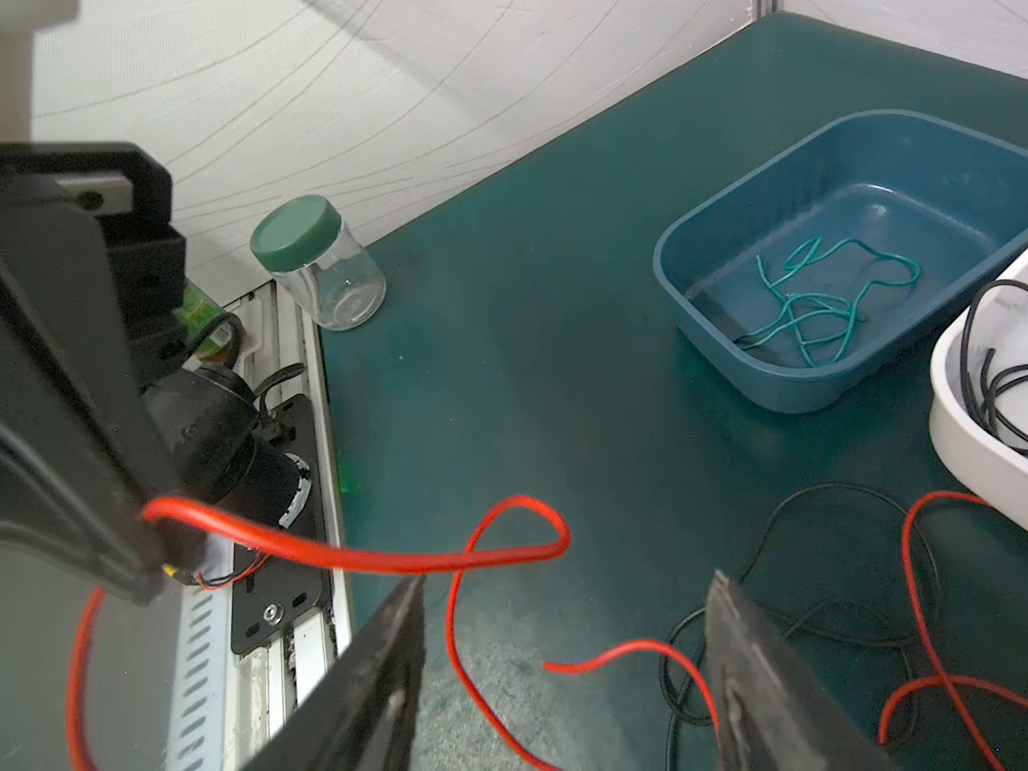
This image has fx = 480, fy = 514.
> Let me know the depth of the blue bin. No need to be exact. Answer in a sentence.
I'd say 40 centimeters.
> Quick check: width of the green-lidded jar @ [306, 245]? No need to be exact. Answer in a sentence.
That'd be about 8 centimeters.
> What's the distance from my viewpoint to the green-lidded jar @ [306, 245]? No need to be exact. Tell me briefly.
Maybe 44 centimeters.
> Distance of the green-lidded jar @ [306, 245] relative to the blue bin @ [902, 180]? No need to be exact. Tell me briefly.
52 centimeters or so.
